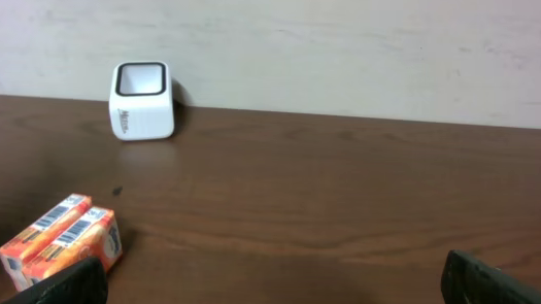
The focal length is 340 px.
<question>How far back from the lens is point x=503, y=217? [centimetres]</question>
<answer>Maybe 38.1 centimetres.</answer>
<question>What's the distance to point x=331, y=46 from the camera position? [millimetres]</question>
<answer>It's 560 millimetres away.</answer>
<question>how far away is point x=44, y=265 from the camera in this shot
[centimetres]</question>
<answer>I'd estimate 23.0 centimetres.</answer>
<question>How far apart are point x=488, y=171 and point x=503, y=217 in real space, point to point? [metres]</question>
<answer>0.109 metres or so.</answer>
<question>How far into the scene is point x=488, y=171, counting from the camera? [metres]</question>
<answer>That's 0.470 metres.</answer>
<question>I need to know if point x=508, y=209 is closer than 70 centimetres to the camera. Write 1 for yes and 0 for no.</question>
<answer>1</answer>
